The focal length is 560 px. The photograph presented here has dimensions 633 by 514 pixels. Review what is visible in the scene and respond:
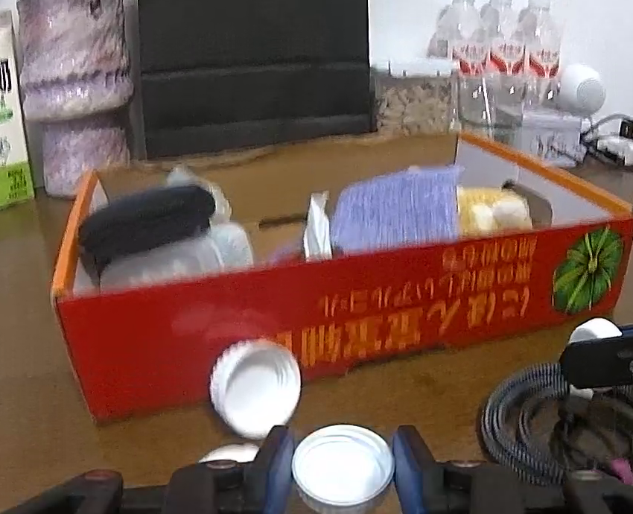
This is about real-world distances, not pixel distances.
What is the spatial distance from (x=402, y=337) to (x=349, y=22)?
1.383 feet

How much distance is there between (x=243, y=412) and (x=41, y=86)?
0.470 metres

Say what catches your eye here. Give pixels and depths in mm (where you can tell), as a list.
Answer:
- coiled braided cable [573,430]
- white cap [343,468]: 136 mm

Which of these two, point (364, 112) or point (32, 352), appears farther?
point (364, 112)

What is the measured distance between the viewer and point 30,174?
0.593 m

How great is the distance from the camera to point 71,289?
23.4cm

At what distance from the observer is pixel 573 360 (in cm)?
20.2

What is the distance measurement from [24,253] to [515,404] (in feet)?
1.384

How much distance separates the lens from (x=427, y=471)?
109 millimetres

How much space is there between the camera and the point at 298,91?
1.965 feet

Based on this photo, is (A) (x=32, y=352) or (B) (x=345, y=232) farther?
(B) (x=345, y=232)

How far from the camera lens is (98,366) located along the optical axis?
0.234 m

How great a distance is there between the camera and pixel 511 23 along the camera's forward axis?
0.704 meters

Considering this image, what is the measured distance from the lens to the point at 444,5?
696mm

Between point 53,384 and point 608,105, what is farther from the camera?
point 608,105

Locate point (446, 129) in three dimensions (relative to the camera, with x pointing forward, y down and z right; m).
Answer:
(0.659, -0.157, 0.157)

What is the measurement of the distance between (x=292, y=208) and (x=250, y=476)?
37.5cm

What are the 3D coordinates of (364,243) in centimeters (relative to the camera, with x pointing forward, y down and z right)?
(37.3, -0.9, 3.2)
